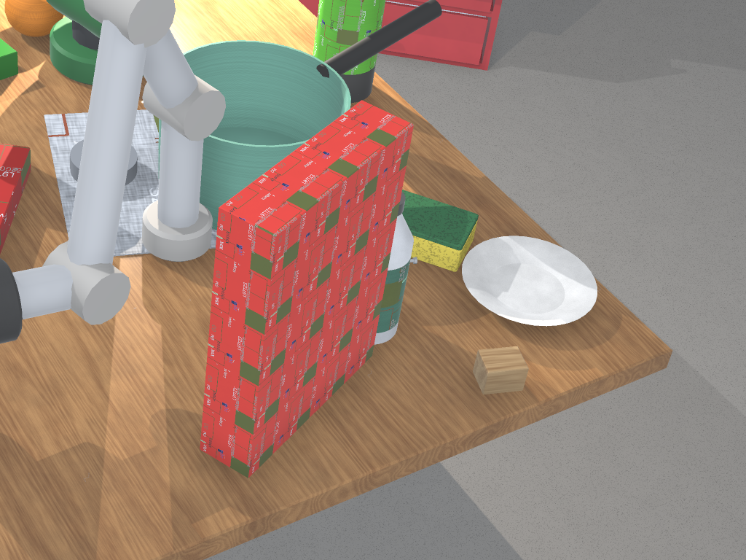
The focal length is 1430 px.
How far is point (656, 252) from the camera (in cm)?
310.3
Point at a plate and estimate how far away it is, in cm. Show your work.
Location: (529, 281)
Edge pixels: (463, 262), (595, 299)
Size in the image = sqrt((595 - 463)^2 + (299 - 262)^2) = 137 px
Actual size: about 14.0 cm
Depth = focal length * actual size / size in the image = 1430 * 14.0 / 137 = 146.1 cm
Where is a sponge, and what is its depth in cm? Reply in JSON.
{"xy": [438, 230], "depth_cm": 148.1}
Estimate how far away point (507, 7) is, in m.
3.85
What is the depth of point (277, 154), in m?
1.42
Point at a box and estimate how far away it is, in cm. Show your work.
Location: (300, 283)
Edge pixels: (262, 464), (323, 129)
Size in the image = sqrt((323 - 262)^2 + (464 - 129)^2) = 341 px
Actual size: about 30.0 cm
Depth = focal length * actual size / size in the image = 1430 * 30.0 / 341 = 125.8 cm
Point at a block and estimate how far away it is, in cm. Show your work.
Location: (500, 370)
Edge pixels: (473, 372), (527, 367)
Size in the image = sqrt((527 - 473)^2 + (372 - 367)^2) = 54 px
Actual size: about 5.2 cm
Depth = focal length * actual size / size in the image = 1430 * 5.2 / 54 = 137.7 cm
